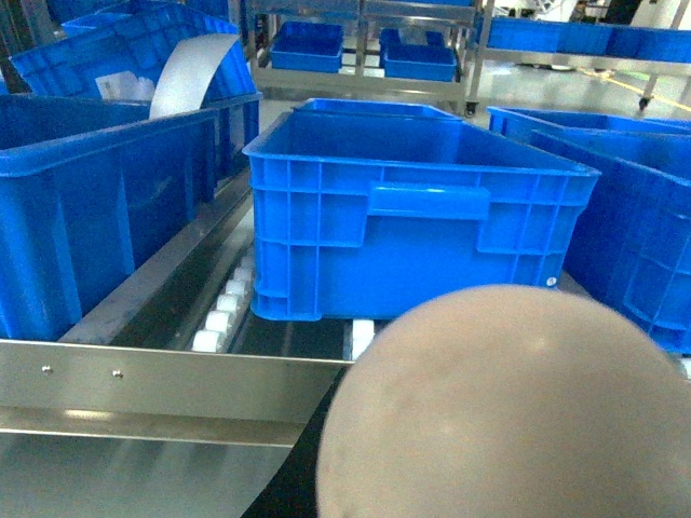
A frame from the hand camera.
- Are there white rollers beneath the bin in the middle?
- Yes, white rollers can be seen under it and beside it.
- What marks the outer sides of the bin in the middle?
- Raised ribs forming a grid
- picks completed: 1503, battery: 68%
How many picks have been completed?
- 1503 picks have been completed.
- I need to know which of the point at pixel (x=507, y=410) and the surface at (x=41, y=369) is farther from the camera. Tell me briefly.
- The surface at (x=41, y=369) is the more distant one.
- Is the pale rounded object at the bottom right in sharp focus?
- No, it looks blurry.
